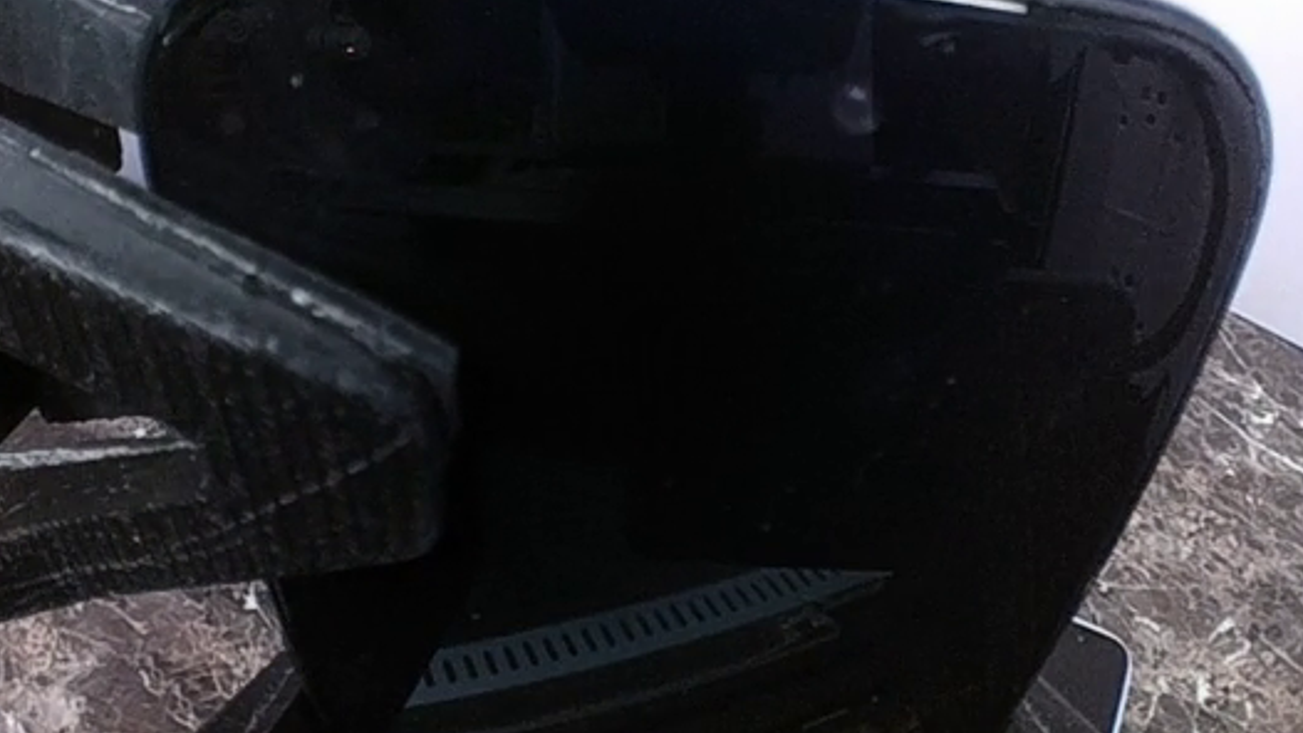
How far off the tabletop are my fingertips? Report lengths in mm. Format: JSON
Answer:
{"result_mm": 239}
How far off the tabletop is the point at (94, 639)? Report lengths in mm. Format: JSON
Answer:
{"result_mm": 0}
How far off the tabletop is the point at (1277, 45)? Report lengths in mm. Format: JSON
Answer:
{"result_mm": 192}
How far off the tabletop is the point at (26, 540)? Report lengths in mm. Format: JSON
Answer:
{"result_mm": 281}
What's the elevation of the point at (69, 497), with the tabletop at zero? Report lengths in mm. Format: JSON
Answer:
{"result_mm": 285}
